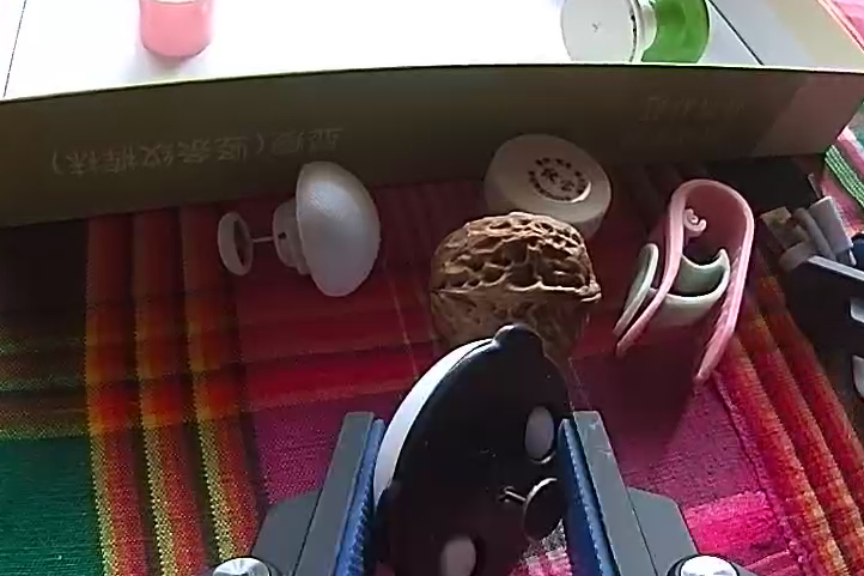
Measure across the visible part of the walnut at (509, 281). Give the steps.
True size ≈ 3.1 cm
Endpoints: (431, 273), (599, 292)
Size in the image = √((599 − 431)² + (292 − 273)²) = 169 px
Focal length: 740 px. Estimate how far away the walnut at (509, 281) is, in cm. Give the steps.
Distance = focal length × true size / size in the image = 740 × 3.1 / 169 = 13.6 cm
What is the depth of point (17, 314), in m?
0.127
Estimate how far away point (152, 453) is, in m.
0.118
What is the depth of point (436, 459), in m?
0.101
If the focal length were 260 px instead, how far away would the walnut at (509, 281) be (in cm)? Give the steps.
Distance = focal length × true size / size in the image = 260 × 3.1 / 169 = 4.8 cm
